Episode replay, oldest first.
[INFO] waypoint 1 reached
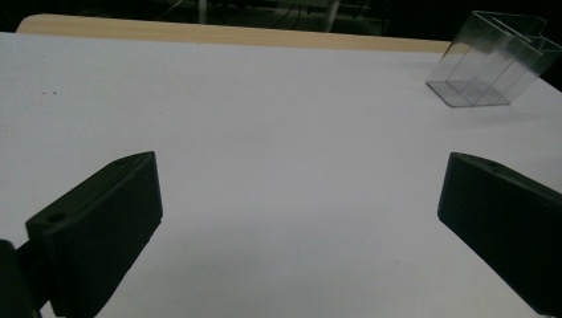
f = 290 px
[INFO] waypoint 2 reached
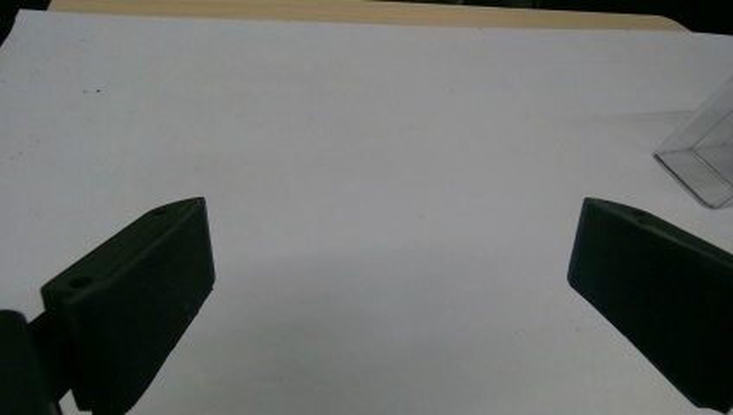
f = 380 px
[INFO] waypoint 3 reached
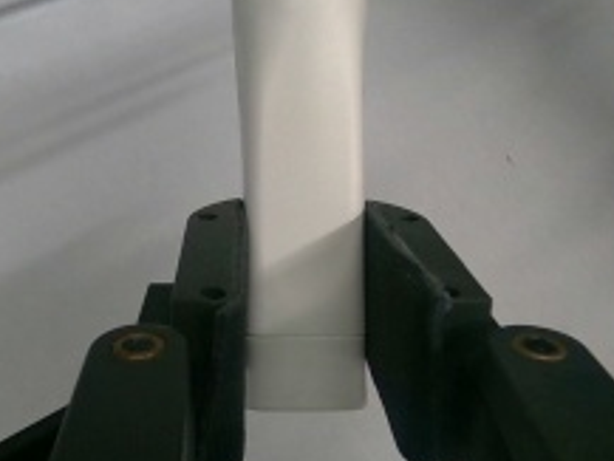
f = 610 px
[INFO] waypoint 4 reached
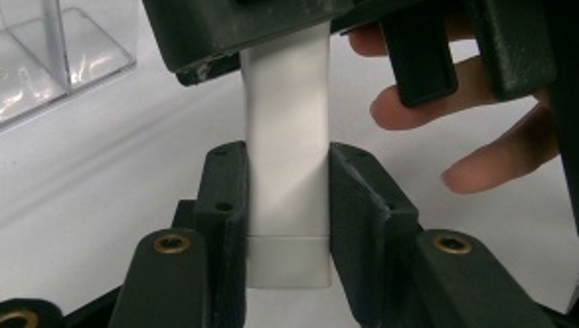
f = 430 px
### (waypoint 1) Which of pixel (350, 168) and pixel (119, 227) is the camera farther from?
pixel (350, 168)

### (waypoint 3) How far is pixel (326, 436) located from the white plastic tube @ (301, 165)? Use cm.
9.3 centimeters

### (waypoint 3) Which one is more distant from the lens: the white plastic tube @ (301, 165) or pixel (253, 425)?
pixel (253, 425)

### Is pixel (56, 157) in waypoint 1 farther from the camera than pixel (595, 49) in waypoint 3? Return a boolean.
false

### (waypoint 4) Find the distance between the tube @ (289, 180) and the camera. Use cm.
10.3 centimeters

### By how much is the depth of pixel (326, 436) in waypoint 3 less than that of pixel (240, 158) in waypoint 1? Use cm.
8.4 centimeters

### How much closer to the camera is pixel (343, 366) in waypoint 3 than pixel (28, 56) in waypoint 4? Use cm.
6.8 centimeters

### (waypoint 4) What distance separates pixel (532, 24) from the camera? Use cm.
11.3 centimeters

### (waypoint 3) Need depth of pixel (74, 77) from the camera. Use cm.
16.8 centimeters

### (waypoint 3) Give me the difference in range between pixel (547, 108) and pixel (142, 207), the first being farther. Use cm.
9.9 centimeters

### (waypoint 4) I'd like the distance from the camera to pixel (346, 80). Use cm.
27.1 centimeters

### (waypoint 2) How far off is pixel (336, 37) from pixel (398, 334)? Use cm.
26.2 centimeters

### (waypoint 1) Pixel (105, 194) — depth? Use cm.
6.4 centimeters

